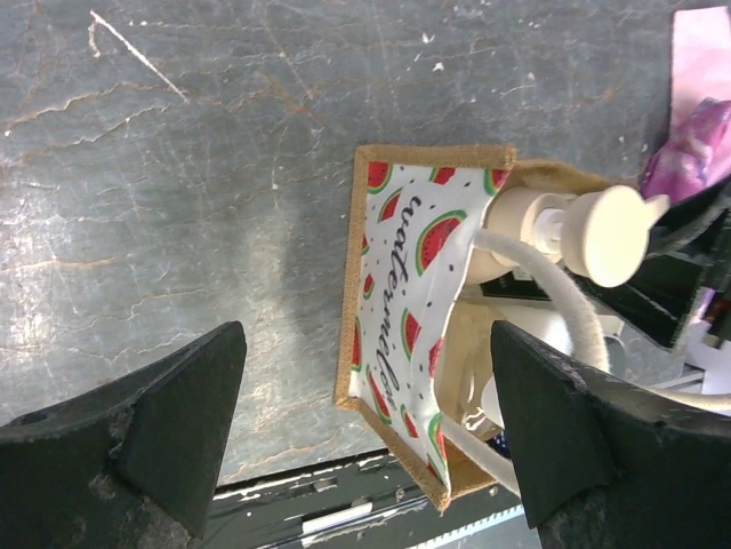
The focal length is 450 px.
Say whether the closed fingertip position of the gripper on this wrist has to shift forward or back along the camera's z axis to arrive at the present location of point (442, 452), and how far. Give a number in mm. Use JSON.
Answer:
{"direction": "forward", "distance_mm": 103}

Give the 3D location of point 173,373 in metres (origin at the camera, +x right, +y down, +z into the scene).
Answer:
(-0.045, 0.022, 0.099)

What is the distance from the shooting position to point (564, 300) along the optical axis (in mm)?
164

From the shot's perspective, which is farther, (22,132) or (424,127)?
(424,127)

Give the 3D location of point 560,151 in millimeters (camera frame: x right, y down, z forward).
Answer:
(198, -129, 468)

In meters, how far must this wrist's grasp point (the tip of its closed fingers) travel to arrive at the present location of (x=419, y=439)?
0.16

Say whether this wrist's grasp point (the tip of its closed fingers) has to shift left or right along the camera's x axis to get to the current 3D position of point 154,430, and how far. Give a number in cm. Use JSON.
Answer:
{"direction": "left", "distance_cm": 4.1}

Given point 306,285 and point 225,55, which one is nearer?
point 225,55

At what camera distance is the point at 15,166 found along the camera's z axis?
10.16 inches

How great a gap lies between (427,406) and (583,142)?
0.37 metres

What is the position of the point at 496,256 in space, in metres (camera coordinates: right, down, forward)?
(0.071, -0.010, 0.256)

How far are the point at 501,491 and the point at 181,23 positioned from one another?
1.771 feet

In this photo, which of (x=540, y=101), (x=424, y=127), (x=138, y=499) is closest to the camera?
(x=138, y=499)

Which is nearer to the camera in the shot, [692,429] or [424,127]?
[692,429]

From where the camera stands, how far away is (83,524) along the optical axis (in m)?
0.07

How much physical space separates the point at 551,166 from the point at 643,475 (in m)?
0.21

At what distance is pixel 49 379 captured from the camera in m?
0.28

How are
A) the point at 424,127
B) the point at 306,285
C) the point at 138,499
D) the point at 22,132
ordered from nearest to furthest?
the point at 138,499 → the point at 22,132 → the point at 306,285 → the point at 424,127

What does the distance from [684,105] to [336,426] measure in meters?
0.56

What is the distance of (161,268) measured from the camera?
1.000ft

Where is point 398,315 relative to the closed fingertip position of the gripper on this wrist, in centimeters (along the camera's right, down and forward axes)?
(1.9, 0.8, 13.9)

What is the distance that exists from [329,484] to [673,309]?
1.017 feet

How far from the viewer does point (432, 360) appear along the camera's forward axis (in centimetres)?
24.5

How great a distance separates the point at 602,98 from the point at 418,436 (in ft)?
1.39

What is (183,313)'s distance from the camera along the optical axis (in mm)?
317

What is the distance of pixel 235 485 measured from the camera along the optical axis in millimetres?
359

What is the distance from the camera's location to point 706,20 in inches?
21.02
